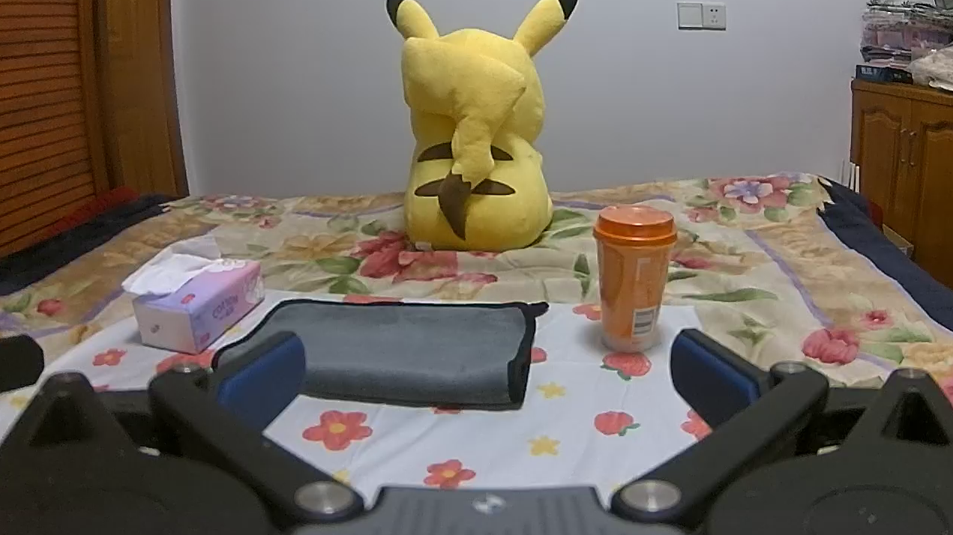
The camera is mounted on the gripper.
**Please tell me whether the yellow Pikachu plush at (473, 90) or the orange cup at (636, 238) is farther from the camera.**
yellow Pikachu plush

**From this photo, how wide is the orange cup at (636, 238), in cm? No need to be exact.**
6

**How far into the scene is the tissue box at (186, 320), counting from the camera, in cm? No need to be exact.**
51

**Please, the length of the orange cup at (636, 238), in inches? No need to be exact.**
6

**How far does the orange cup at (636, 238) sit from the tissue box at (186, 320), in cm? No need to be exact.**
46

